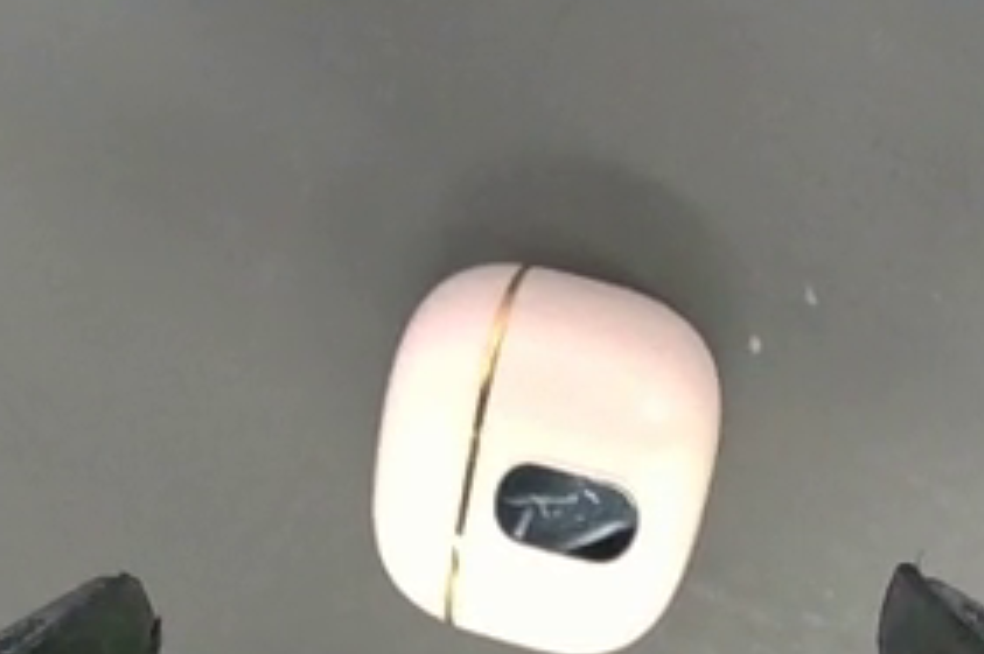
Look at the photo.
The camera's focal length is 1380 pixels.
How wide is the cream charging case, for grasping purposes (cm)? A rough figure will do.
4 centimetres.
